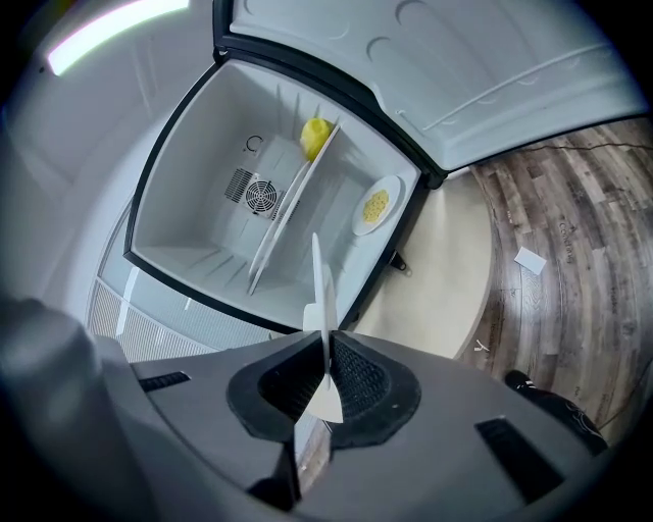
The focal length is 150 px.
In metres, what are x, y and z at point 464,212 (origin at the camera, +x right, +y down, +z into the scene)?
(0.217, -0.070, 0.193)

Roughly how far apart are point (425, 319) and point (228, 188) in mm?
519

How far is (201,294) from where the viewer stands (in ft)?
0.691

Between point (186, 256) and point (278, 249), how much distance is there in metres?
0.235

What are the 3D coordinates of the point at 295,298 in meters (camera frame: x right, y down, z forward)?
(-0.076, 0.098, 0.347)

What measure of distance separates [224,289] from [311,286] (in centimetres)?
26.4

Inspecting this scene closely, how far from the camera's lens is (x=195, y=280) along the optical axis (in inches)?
8.28

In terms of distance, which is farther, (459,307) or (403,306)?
(403,306)

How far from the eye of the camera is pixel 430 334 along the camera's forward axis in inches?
6.86

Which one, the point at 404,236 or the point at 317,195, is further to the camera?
the point at 317,195

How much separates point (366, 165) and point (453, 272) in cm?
28.3

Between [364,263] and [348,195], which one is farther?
[348,195]

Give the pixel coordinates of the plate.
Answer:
[319, 275]

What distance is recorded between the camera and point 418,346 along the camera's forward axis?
18.0 cm

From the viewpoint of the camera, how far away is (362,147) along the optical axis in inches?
10.42

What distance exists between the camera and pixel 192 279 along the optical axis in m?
0.208

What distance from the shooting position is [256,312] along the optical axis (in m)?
0.242

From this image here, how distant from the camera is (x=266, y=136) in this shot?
1.111 feet
